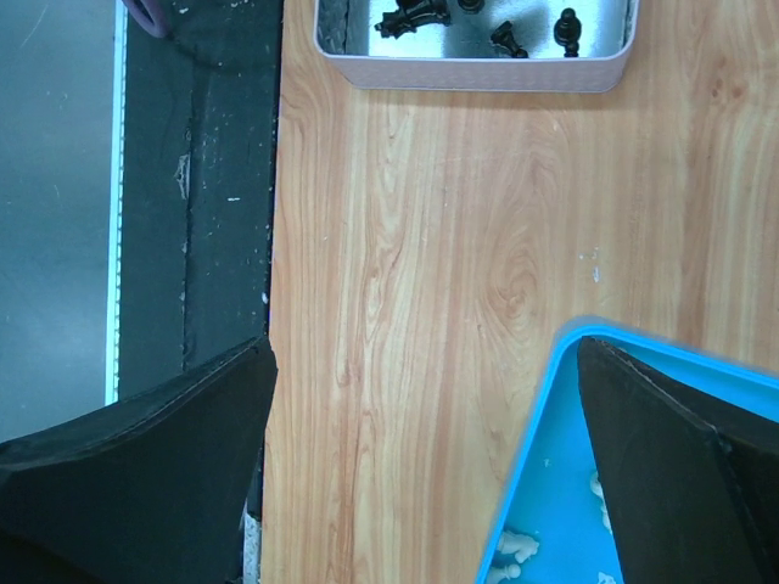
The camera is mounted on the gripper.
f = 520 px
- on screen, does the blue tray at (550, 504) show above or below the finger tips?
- below
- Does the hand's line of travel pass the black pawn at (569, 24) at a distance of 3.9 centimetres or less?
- no
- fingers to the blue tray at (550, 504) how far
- 22.0 centimetres
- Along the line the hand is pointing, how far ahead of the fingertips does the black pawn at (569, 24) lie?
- 22.5 centimetres
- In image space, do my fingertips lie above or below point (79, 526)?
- above
